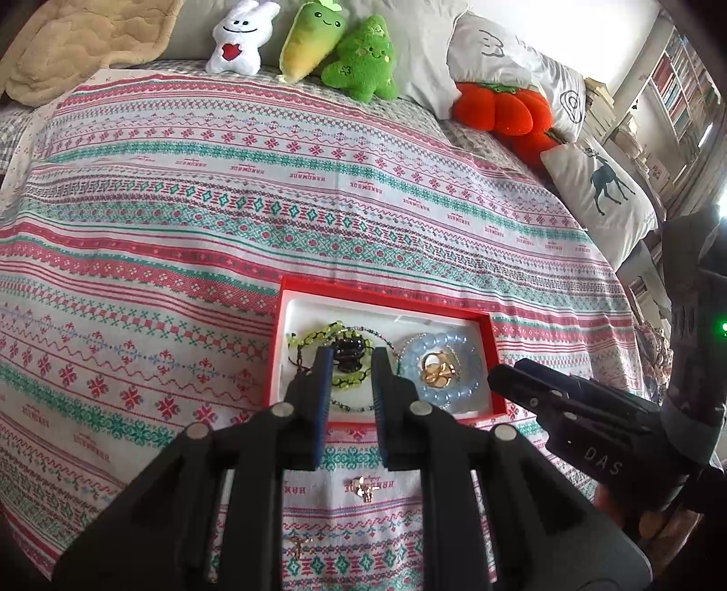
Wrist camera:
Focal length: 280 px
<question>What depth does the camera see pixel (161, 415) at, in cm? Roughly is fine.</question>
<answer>About 14 cm from the camera.</answer>
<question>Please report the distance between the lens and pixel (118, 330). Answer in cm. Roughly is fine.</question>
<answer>I'd estimate 15 cm.</answer>
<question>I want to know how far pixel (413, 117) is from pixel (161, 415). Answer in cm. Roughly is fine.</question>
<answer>About 65 cm, straight-line.</answer>
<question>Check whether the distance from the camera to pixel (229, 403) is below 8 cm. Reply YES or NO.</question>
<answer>NO</answer>
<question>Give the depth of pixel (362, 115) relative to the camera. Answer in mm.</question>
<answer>That's 363 mm.</answer>
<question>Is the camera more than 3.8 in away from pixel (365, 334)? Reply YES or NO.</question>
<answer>YES</answer>
